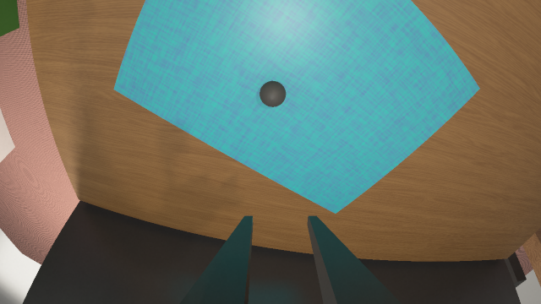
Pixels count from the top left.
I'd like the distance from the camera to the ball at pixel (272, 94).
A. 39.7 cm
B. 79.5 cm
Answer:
A. 39.7 cm
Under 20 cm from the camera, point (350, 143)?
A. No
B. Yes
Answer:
A. No
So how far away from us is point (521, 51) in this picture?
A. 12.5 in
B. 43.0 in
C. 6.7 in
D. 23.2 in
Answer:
A. 12.5 in
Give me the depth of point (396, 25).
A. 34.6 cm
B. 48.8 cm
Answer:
A. 34.6 cm
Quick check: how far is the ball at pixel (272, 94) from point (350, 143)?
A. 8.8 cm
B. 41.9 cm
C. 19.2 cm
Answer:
C. 19.2 cm
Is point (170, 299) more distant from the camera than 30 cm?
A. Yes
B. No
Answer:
A. Yes
